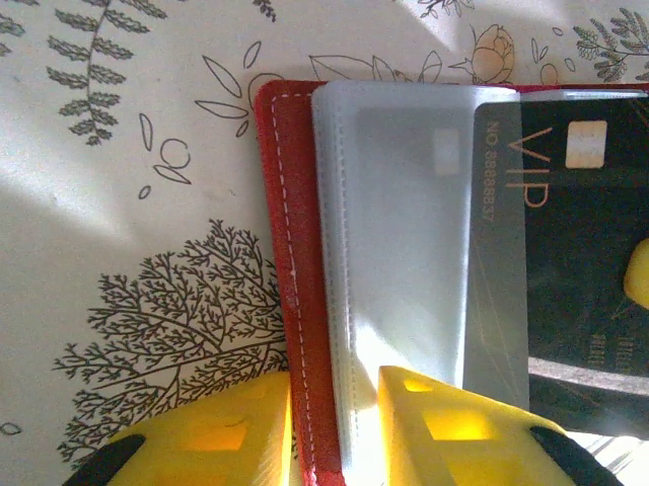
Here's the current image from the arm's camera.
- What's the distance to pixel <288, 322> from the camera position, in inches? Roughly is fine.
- 3 inches
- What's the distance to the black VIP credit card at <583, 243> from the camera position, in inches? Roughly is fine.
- 4 inches
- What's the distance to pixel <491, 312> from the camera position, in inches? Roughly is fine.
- 4 inches
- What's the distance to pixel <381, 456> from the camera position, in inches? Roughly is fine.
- 4 inches
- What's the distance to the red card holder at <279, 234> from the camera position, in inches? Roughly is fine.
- 3 inches
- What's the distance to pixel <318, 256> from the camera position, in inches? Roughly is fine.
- 3 inches
